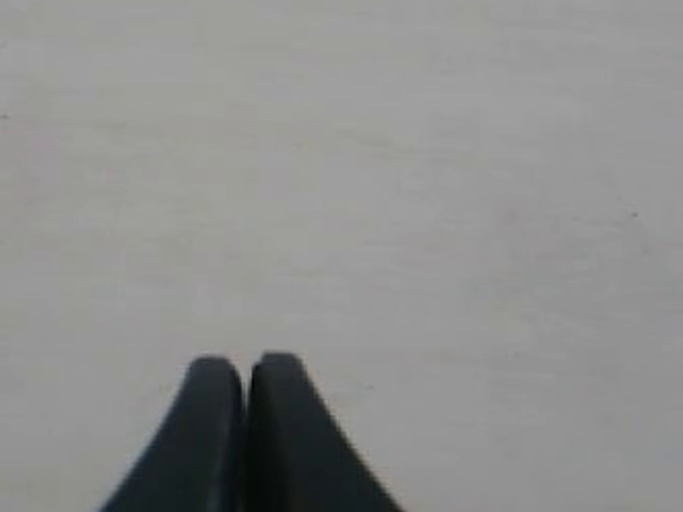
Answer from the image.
(1) At what distance from the camera does the table at pixel [465, 118] appear in inches? Format: JSON
Solution: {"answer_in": 19.6}
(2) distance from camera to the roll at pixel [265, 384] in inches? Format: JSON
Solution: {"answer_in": null}
(3) Does the surface at [667, 176] appear closer to the camera than the surface at [322, 269] in this picture? Format: JSON
Solution: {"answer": false}
